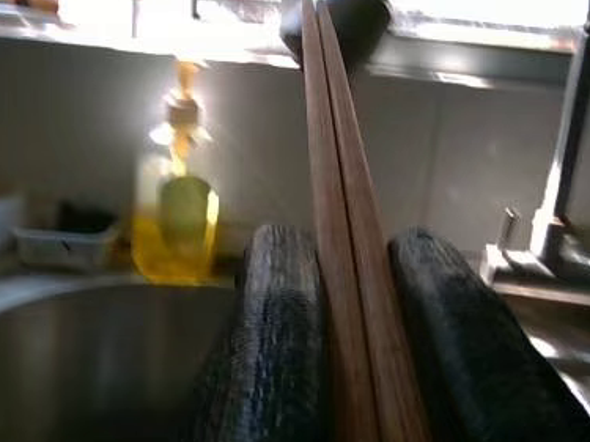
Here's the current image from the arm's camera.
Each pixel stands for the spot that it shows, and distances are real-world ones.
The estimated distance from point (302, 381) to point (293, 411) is 0.4 centimetres.
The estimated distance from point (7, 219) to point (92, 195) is 8.6 centimetres.
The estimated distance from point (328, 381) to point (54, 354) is 48.2 centimetres.
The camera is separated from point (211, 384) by 6.6 centimetres.
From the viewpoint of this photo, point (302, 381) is 6.6 centimetres away.
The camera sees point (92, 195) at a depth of 61.2 centimetres.
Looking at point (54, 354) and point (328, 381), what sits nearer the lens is point (328, 381).
